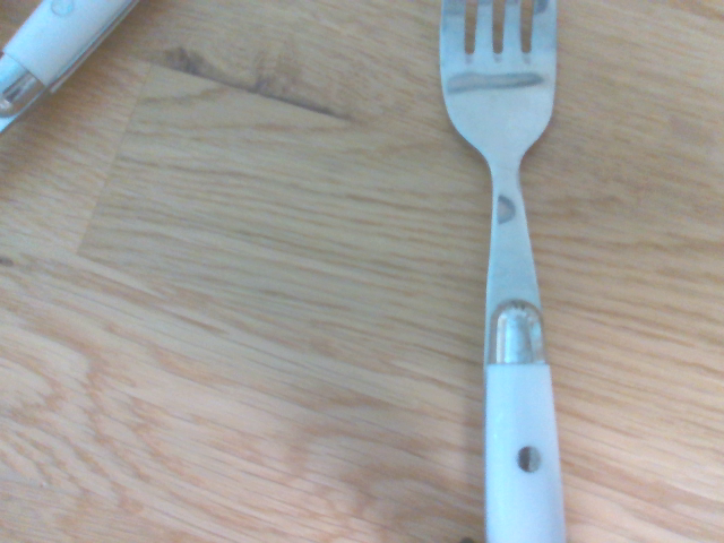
(1) depth of the surface at (379,372)
Solution: 15.3 centimetres
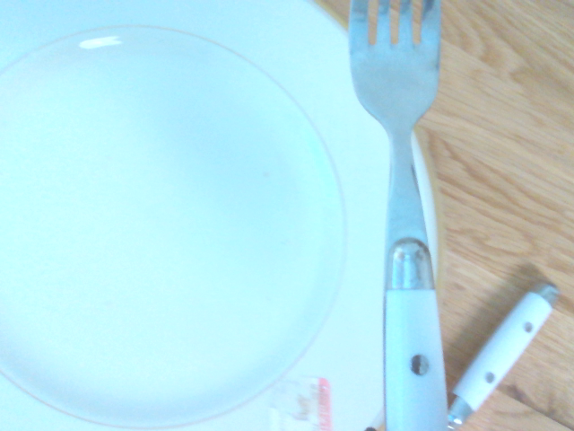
(2) depth of the surface at (177,41)
Solution: 24.9 centimetres
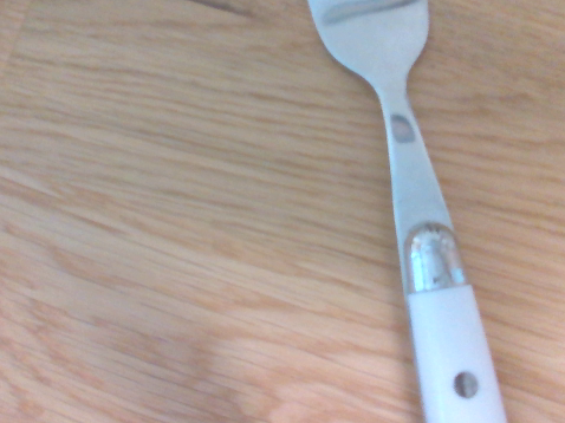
(3) depth of the surface at (208,329)
Solution: 15.5 centimetres
